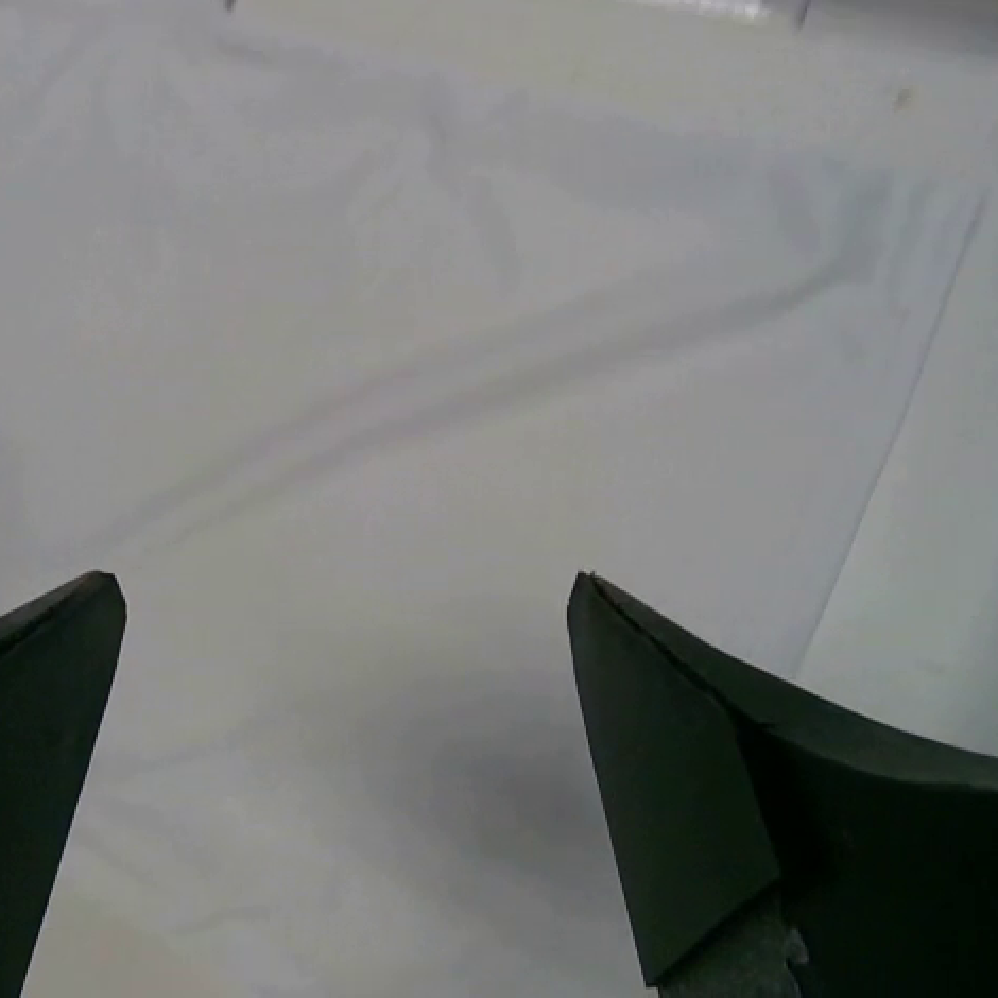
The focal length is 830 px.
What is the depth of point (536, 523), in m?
0.35
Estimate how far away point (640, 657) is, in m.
0.11
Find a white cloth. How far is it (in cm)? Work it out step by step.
Pixel: (321, 340)
Edge pixels: (140, 923), (422, 70)
Apparent size = sqrt((422 - 140)**2 + (923 - 70)**2) = 898 px
True size ~ 41.6 cm
Depth = focal length * true size / apparent size = 830 * 41.6 / 898 = 38.4 cm
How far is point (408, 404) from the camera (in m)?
0.37
